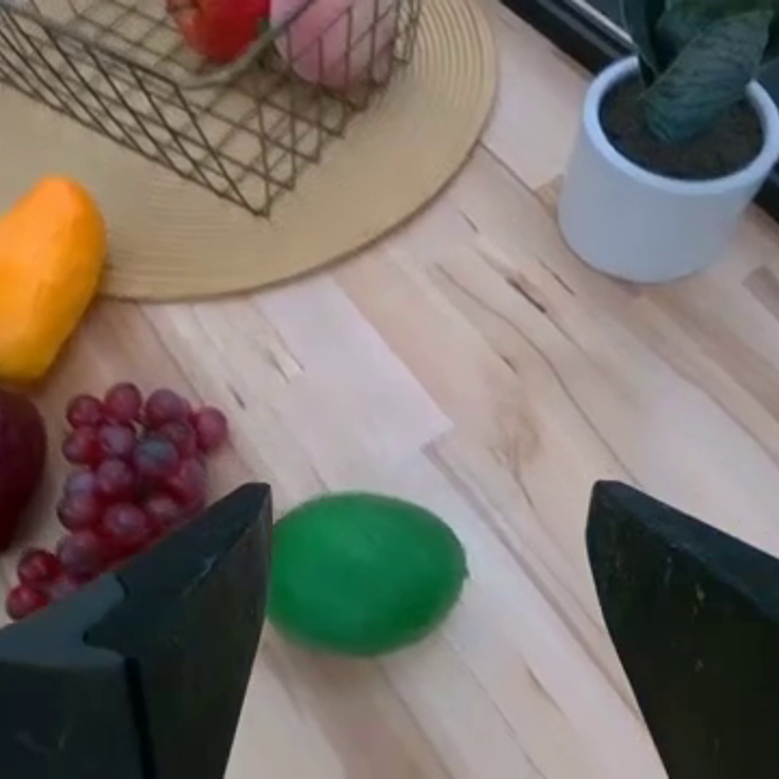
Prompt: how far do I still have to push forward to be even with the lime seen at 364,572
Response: Approximately 12.9 centimetres.

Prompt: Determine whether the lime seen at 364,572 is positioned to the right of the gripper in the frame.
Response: No.

